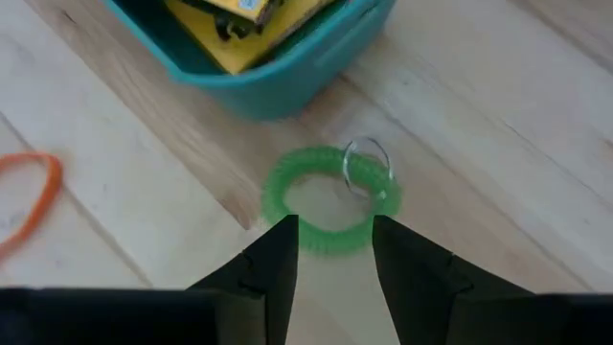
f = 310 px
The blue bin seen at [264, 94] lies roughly 5.1 cm from the fingertips.
